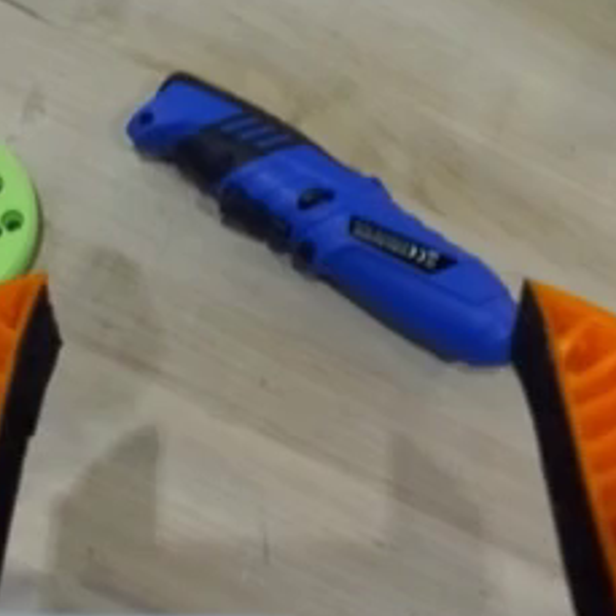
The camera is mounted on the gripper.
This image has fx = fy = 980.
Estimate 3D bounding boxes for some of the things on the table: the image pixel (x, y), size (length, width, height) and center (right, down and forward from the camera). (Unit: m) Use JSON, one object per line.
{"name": "blue utility knife", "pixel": [337, 224], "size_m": [0.194, 0.047, 0.042], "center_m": [0.008, -0.037, 0.453]}

